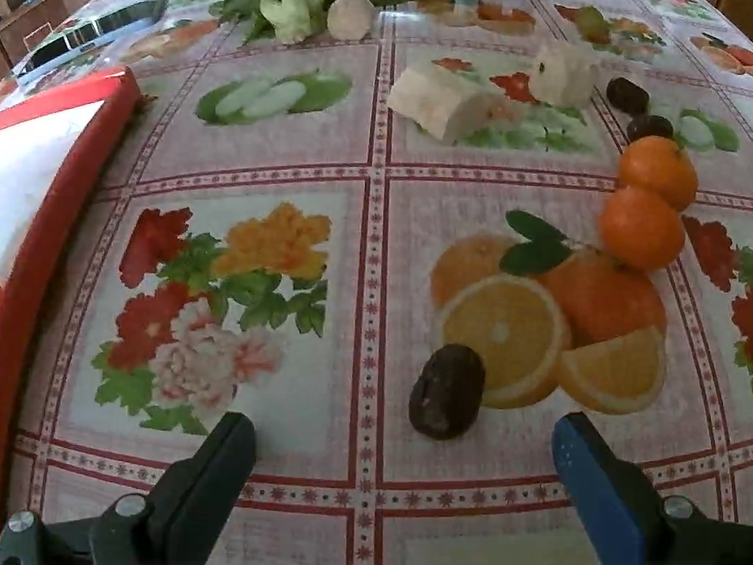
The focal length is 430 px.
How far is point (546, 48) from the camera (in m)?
0.188
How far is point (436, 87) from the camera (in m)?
0.162
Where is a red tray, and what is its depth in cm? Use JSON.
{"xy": [54, 238], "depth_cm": 13.6}
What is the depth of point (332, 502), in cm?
10.9
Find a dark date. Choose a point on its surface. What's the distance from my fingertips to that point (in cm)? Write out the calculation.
Where the fingertips would meet: at (401, 412), depth ≈ 13.1 cm
Dark date: at (448, 392), depth ≈ 11.1 cm
Ahead = object depth − fingertip depth = 11.1 − 13.1 = -2.0 cm
Right of the fingertips ≈ 1.2 cm
Down from the fingertips ≈ -1.1 cm
Distance = √(ahead² + right² + down²) = √((-2.0)² + 1.2² + (-1.1)²) = 2.6 cm
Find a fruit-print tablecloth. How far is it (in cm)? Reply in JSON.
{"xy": [368, 211], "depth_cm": 16.0}
